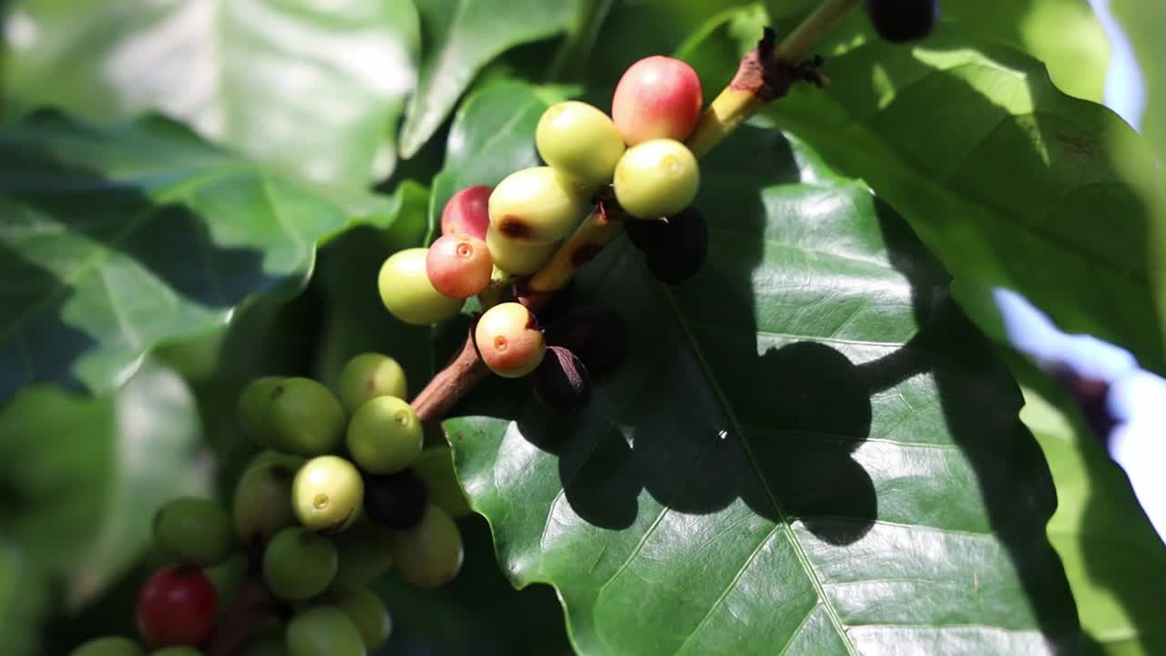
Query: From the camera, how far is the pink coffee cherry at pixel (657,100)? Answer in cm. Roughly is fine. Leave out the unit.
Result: 25
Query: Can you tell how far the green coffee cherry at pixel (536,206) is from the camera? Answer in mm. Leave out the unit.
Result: 258
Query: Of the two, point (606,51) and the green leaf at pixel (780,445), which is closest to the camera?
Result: green leaf at pixel (780,445)
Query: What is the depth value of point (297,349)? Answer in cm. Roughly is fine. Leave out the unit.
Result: 39
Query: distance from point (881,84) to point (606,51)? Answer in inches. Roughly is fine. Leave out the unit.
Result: 4
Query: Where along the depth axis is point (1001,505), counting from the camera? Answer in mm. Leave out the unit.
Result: 278
